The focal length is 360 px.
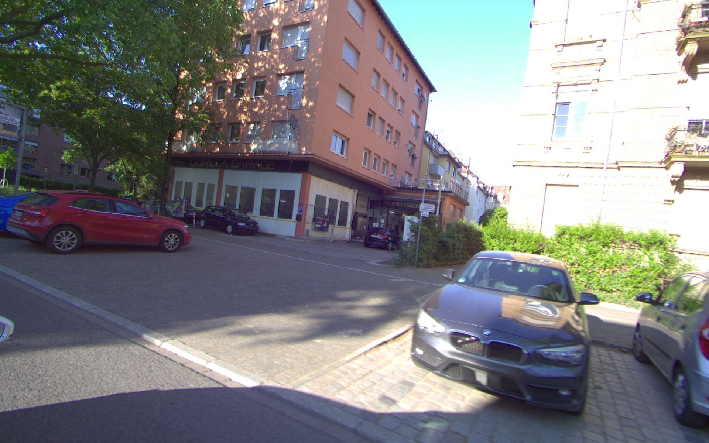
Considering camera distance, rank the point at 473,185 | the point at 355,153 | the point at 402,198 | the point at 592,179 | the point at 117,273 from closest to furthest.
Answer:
the point at 117,273, the point at 592,179, the point at 355,153, the point at 402,198, the point at 473,185

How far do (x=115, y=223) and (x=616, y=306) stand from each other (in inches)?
559

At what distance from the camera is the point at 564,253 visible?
1132cm

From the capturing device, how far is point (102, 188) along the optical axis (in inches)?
2786

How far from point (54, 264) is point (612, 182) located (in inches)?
681

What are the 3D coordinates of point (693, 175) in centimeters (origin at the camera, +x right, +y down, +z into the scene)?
(1135, -181, 1225)

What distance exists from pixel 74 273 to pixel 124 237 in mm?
2915

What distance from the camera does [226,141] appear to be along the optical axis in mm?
22880

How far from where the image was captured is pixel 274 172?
73.0 ft

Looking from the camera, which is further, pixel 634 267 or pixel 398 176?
pixel 398 176

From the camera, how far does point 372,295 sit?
8.07 metres

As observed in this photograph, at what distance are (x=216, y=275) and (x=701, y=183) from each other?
609 inches

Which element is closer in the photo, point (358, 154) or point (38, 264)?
point (38, 264)

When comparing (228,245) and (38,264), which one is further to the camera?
(228,245)

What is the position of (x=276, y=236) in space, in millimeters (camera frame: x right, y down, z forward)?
(-4840, 268, 22104)

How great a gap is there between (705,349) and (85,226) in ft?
38.4

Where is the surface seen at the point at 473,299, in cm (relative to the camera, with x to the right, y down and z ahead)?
(131, 74, 405)

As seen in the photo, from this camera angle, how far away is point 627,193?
13189mm

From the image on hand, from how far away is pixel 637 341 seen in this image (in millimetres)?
5926

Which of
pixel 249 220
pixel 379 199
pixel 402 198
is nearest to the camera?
pixel 249 220

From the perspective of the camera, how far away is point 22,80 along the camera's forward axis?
2561cm

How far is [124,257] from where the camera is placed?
381 inches

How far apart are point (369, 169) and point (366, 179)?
2.39 m
